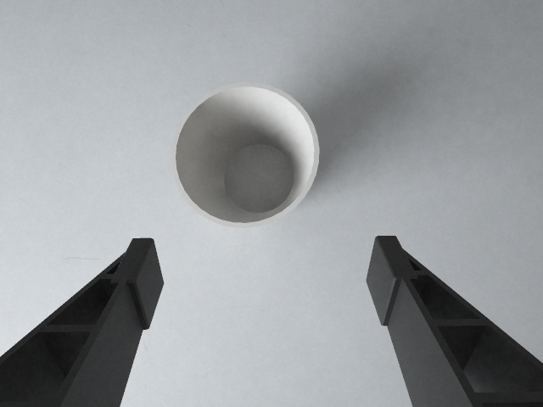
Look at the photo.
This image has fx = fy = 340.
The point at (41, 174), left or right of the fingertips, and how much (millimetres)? left 193 mm
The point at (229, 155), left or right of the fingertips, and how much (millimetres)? left 28 mm
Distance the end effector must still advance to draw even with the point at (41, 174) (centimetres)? about 18.2 cm
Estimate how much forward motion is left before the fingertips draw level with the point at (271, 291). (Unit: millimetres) about 103 mm
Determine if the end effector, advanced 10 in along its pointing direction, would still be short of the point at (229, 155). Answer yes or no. no
